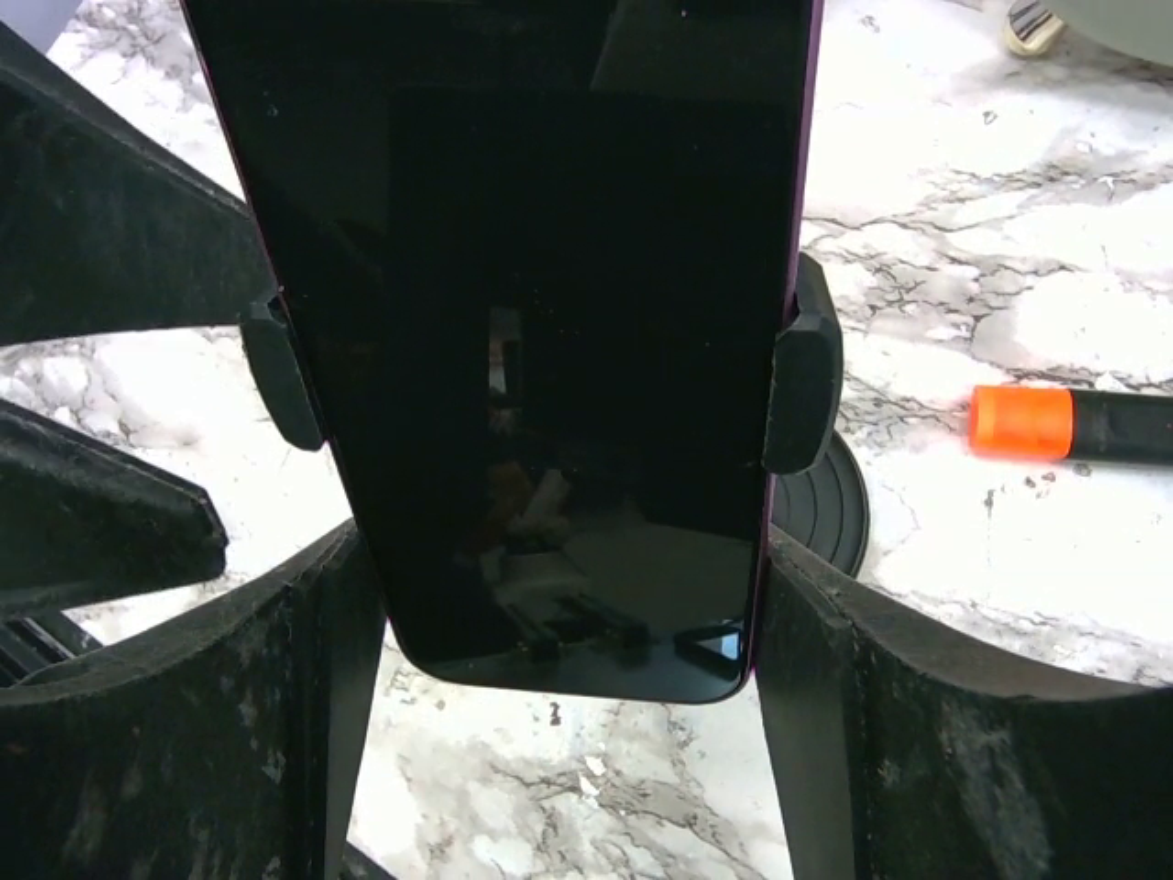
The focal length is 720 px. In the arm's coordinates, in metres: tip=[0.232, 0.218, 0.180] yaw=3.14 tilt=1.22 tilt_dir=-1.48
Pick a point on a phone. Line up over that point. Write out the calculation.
Phone: pixel (526, 206)
Going straight down, the gripper lands at: (564, 539)
Gap right in the picture ≈ 0.018 m (measured parallel to the ground, though from here the point appears left of the landing spot)
Gap up in the picture ≈ 0.025 m
Picture right, in the arm's axes = (cos(yaw), sin(yaw)) = (cos(3.14), sin(3.14)) = (-1.000, 0.002)
Picture up, in the arm's axes = (-sin(yaw), cos(yaw)) = (-0.002, -1.000)
Move = gap right · picture right + gap up · picture up = 0.018 · (-1.000, 0.002) + 0.025 · (-0.002, -1.000) = (-0.018, -0.025) m
Target = tip + move = (0.232, 0.218) + (-0.018, -0.025) = (0.214, 0.193) m
Distance to move = √((-0.018)² + (-0.025)²) = 0.031 m
Lined up already (within 0.02 m)? 0.031 ≥ 0.02, so no
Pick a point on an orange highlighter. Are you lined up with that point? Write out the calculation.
Orange highlighter: pixel (1016, 422)
Going straight down, the gripper lands at: (564, 539)
Gap right in the picture ≈ 0.133 m
Gap up in the picture ≈ 0.066 m
Picture right, in the arm's axes = (cos(yaw), sin(yaw)) = (cos(3.14), sin(3.14)) = (-1.000, 0.002)
Picture up, in the arm's axes = (-sin(yaw), cos(yaw)) = (-0.002, -1.000)
Move = gap right · picture right + gap up · picture up = 0.133 · (-1.000, 0.002) + 0.066 · (-0.002, -1.000) = (-0.133, -0.066) m
Target = tip + move = (0.232, 0.218) + (-0.133, -0.066) = (0.099, 0.152) m
Distance to move = √((-0.133)² + (-0.066)²) = 0.148 m
Lined up (within 0.02 m)? 0.148 ≥ 0.02, so no
